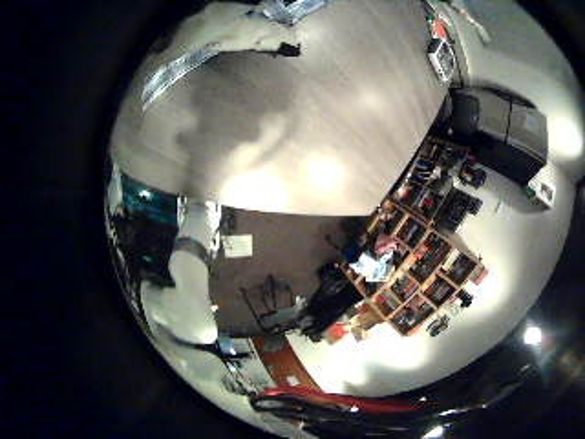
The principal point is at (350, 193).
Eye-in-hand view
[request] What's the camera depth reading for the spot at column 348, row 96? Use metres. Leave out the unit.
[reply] 0.278
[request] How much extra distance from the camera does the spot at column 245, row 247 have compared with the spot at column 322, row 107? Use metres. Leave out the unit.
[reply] 0.824
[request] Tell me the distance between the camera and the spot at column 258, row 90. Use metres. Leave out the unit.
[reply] 0.175
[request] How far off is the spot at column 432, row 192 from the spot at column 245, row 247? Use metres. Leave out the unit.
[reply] 2.382
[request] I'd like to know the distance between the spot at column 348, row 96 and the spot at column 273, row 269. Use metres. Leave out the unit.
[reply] 1.889
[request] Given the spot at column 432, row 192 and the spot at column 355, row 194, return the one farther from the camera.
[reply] spot at column 432, row 192
